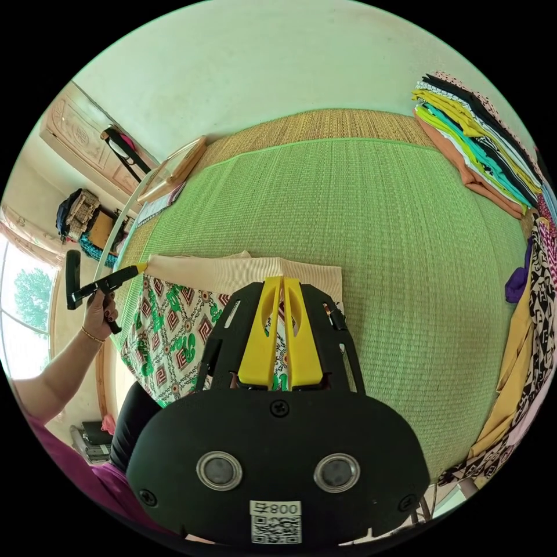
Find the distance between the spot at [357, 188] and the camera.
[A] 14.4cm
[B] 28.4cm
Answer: [B]
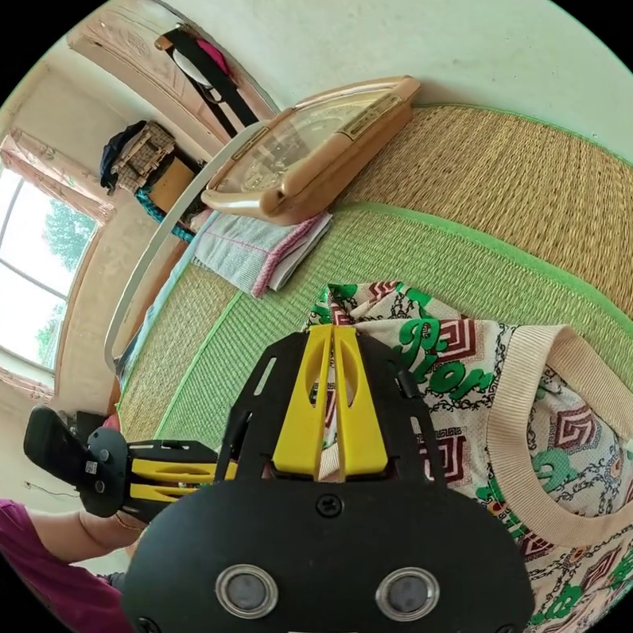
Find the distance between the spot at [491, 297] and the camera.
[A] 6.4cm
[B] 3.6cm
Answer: [A]
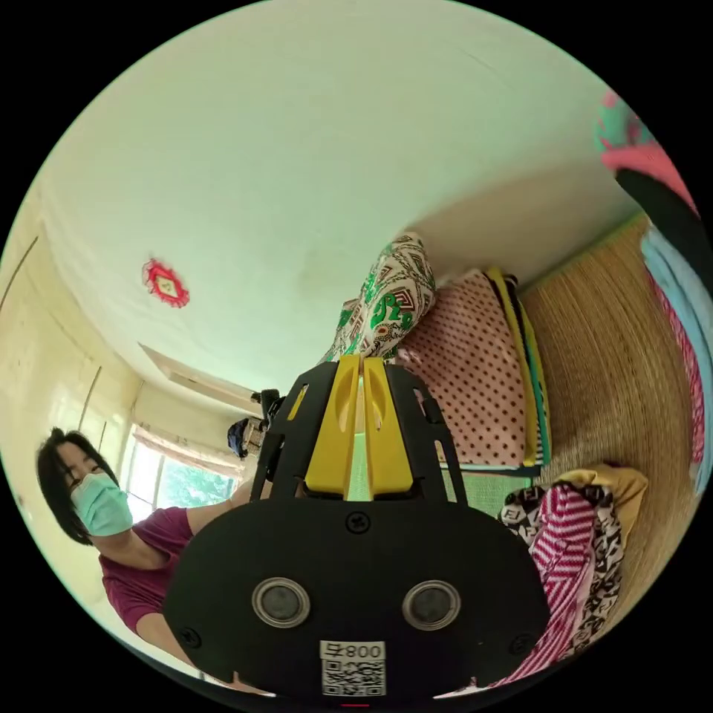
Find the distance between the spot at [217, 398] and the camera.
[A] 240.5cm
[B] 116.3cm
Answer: [A]
